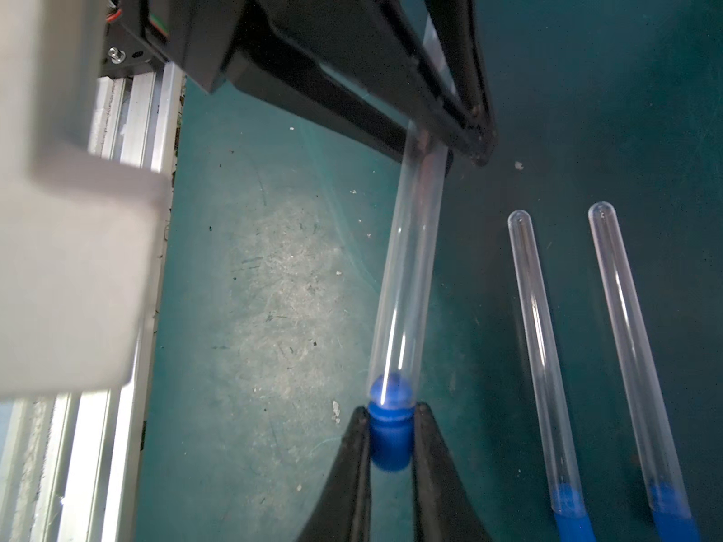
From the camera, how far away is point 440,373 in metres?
0.181

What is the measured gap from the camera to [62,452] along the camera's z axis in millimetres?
219

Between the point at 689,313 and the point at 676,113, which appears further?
the point at 676,113

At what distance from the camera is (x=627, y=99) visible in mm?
193

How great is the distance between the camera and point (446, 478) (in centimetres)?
6.9

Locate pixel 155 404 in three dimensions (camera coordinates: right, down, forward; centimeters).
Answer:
(-13.3, 8.0, 21.3)

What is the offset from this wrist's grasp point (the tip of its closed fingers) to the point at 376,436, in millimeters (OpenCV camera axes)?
(-4, -2, -9)

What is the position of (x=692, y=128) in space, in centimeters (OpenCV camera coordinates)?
(22.0, -8.7, 18.0)

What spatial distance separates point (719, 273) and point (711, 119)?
10.0 cm

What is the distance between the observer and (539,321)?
0.175 m

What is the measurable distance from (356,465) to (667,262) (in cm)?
21.1

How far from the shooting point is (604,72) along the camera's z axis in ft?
0.656

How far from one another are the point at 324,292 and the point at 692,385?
0.215m

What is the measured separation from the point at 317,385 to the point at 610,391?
168 millimetres

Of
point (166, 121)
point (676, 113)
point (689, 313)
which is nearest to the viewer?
point (689, 313)

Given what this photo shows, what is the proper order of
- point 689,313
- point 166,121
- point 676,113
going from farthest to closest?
point 166,121 → point 676,113 → point 689,313

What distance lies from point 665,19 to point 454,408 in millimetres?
303

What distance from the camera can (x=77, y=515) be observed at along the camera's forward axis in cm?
20.8

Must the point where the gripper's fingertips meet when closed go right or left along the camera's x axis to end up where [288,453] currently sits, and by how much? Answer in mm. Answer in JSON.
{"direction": "left", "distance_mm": 50}

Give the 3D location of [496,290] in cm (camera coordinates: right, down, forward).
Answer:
(8.5, 1.1, 18.4)

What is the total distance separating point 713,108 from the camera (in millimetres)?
180

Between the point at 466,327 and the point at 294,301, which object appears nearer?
the point at 466,327

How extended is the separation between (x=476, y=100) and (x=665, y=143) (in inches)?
7.49

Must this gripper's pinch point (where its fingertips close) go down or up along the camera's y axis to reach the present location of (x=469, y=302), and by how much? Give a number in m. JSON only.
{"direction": "up", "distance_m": 0.027}

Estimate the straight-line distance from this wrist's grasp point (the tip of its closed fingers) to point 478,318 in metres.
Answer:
0.109

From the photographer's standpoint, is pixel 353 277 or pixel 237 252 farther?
pixel 237 252

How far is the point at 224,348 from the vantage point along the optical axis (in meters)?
0.211
